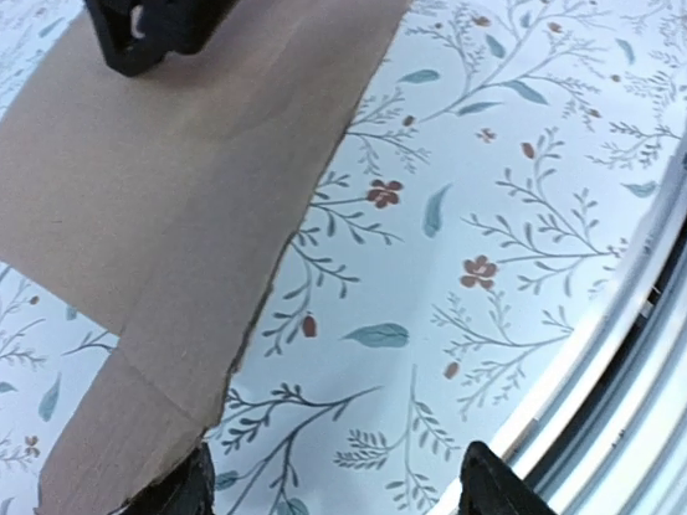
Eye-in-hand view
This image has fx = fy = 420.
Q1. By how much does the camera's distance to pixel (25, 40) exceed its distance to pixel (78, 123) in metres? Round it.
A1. Around 0.14 m

